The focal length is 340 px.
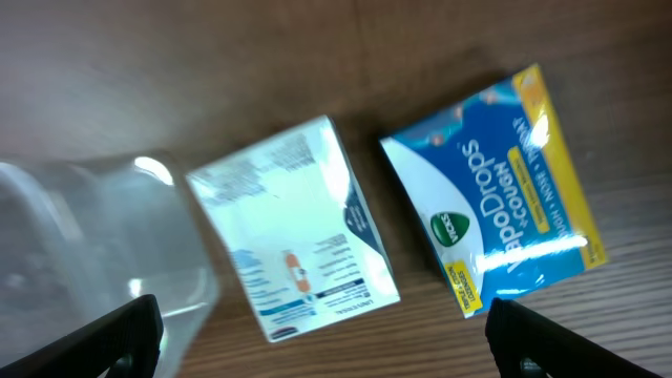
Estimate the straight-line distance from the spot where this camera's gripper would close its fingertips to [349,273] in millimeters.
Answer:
88

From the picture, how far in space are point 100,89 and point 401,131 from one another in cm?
18.5

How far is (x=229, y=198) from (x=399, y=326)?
5.61 inches

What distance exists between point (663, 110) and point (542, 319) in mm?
190

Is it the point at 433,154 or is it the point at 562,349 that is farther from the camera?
the point at 433,154

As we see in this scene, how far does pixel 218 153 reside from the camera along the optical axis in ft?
0.695

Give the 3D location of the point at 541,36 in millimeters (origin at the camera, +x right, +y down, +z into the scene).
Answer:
(113, -82, 184)

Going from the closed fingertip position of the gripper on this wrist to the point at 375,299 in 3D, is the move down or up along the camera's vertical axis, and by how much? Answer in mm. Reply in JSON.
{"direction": "down", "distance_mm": 27}

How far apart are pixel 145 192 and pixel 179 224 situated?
0.030 m

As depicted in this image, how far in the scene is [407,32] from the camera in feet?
0.617

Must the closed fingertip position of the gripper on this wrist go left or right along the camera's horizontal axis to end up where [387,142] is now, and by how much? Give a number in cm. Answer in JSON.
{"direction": "right", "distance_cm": 2.8}

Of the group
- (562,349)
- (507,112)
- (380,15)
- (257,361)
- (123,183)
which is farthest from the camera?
(257,361)

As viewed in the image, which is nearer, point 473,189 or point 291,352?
point 473,189

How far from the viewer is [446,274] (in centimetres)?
18.8

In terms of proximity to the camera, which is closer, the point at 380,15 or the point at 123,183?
the point at 380,15

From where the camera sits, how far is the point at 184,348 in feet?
0.809

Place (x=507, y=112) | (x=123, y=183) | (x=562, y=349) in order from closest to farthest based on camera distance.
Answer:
(x=562, y=349) < (x=507, y=112) < (x=123, y=183)

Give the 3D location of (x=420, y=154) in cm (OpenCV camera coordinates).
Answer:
(4.4, -1.7, 17.2)

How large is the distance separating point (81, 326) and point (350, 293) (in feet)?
0.689

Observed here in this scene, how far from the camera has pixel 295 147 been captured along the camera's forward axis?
168 mm

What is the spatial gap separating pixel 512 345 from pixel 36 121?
282mm

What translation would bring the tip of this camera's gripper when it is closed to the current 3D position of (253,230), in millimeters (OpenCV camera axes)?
(-41, -13, 82)

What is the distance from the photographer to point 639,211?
20.0 cm

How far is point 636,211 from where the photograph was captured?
200 millimetres

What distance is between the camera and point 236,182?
172mm

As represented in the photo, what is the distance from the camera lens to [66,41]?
204mm

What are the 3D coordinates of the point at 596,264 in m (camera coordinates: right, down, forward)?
(0.140, 0.040, 0.179)
